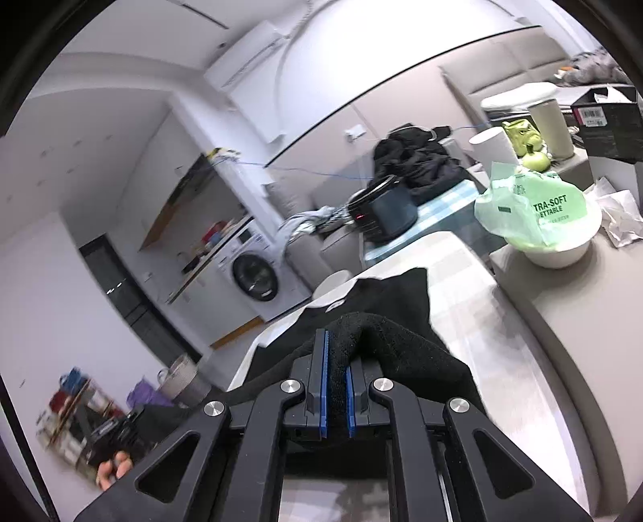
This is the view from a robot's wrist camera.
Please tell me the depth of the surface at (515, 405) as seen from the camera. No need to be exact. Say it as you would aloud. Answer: sixteen centimetres
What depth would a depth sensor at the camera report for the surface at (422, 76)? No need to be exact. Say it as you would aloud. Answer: one hundred ninety-three centimetres
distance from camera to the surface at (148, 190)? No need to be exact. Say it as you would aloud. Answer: two hundred forty-six centimetres
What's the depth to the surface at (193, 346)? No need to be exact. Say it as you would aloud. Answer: three hundred twenty centimetres
